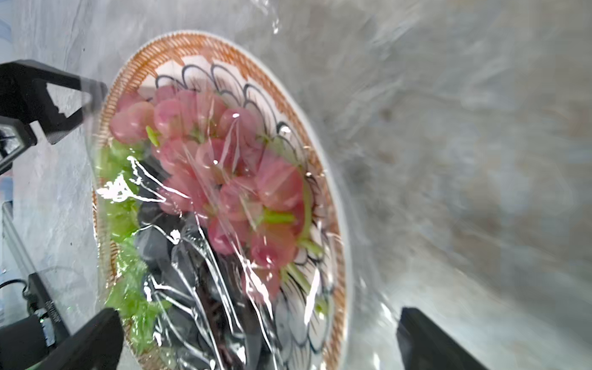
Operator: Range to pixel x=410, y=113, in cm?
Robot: 12
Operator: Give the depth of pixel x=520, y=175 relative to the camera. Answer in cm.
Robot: 11
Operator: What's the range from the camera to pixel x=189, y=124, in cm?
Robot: 14
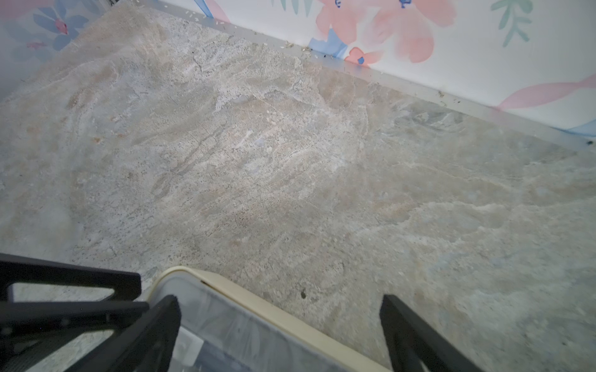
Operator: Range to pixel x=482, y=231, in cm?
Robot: 20
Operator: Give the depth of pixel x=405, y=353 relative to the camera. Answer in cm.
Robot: 8
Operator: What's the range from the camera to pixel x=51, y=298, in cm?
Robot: 16
